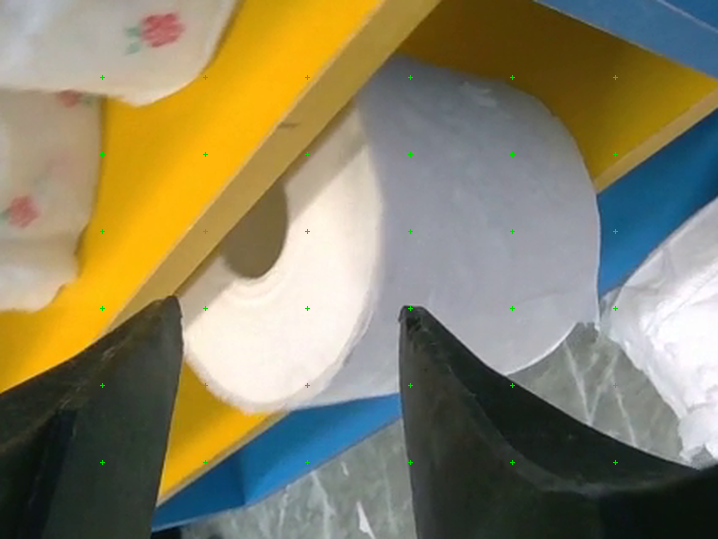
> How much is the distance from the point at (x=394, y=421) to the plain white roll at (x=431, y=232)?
33.9 cm
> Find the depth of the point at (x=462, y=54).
28.1 cm
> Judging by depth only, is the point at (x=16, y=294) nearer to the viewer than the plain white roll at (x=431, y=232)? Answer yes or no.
no
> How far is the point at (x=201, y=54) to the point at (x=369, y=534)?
42.9 cm
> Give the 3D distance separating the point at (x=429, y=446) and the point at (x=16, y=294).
16.4 cm
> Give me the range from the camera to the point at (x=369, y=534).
52.1 cm
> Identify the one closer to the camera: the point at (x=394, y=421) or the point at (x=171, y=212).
the point at (x=171, y=212)
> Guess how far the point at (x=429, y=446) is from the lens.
10.3 cm
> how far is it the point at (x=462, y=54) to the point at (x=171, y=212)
14.8 cm
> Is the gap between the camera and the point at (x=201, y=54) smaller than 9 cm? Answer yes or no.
no
